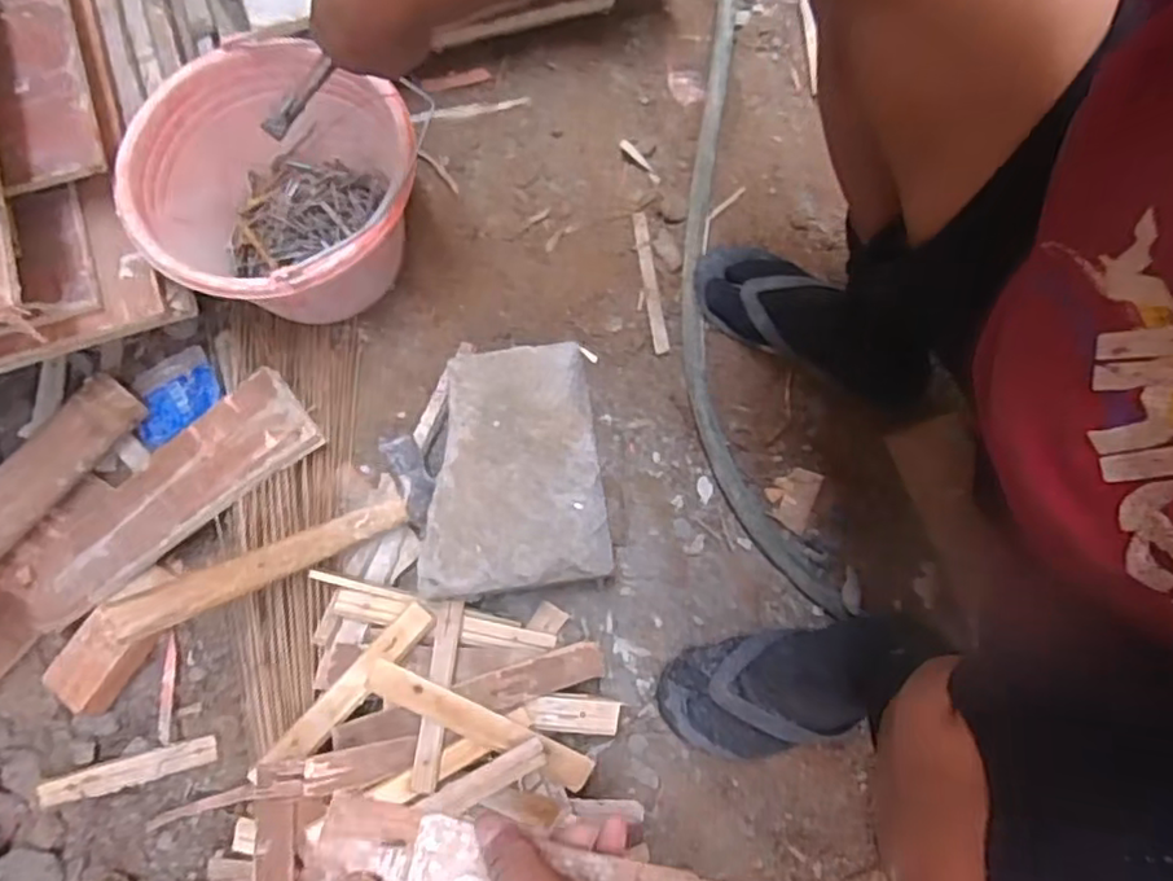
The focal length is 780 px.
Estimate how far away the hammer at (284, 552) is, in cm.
66.2
